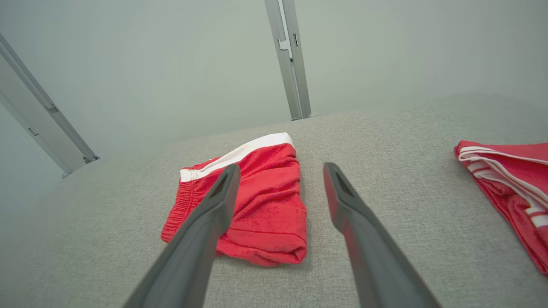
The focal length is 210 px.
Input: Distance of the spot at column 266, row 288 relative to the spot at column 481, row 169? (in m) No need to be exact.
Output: Roughly 0.25 m
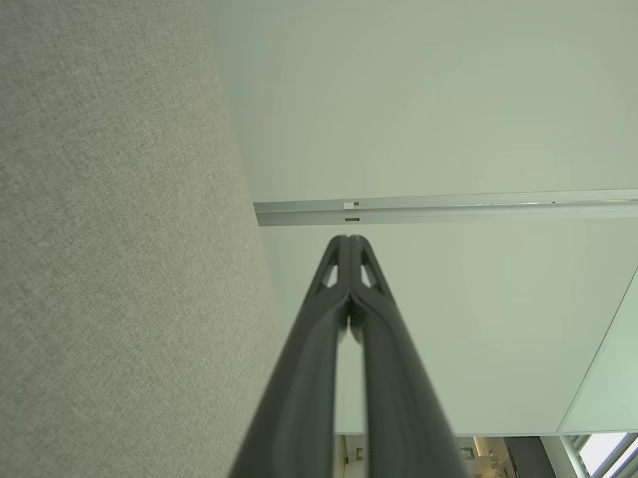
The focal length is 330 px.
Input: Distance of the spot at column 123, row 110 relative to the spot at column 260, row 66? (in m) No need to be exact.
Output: Roughly 0.49 m
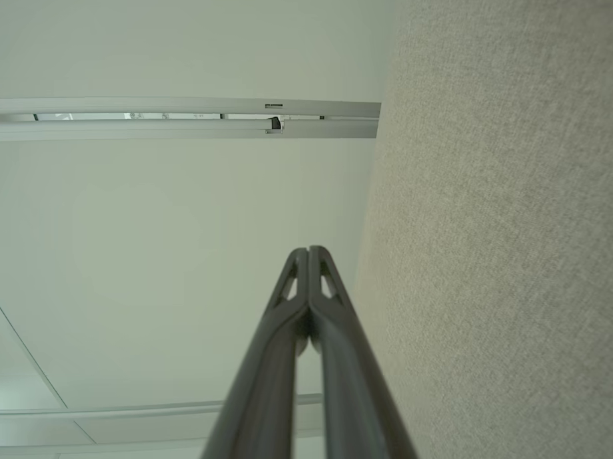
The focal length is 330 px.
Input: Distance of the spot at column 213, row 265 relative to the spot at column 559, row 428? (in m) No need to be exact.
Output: Roughly 0.79 m
